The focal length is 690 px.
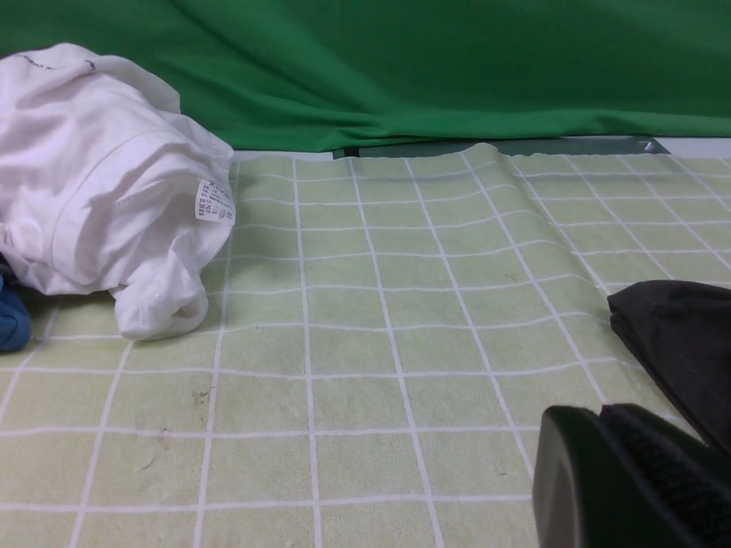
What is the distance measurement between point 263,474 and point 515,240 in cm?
25.8

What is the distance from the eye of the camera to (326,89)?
62.8 cm

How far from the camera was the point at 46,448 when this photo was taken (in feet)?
1.012

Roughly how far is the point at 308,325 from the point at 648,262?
23.5 centimetres

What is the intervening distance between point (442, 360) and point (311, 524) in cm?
12.6

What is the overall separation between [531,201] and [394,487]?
0.300 meters

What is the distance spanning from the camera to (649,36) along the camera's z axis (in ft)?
2.077

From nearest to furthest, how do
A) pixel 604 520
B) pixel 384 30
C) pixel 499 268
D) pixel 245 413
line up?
pixel 604 520 < pixel 245 413 < pixel 499 268 < pixel 384 30

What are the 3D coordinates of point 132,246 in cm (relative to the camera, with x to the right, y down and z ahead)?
(-13.1, -1.6, 38.1)

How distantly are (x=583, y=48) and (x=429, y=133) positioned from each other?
6.18 inches

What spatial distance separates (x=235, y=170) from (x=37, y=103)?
194 millimetres

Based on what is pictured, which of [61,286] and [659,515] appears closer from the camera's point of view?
[659,515]

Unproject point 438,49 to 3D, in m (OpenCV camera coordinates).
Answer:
(0.065, -0.201, 0.624)

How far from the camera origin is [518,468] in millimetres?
315

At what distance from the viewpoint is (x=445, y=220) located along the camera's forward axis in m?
0.508

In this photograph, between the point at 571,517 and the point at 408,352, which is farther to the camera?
the point at 408,352

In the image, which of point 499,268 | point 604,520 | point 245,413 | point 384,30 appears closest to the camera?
point 604,520

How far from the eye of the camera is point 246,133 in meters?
0.631

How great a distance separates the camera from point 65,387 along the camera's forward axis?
343 mm

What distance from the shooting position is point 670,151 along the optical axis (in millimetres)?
633

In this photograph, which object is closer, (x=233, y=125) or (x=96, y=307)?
(x=96, y=307)

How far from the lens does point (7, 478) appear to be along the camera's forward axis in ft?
0.963

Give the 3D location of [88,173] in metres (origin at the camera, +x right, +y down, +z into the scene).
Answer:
(-0.156, -0.056, 0.381)
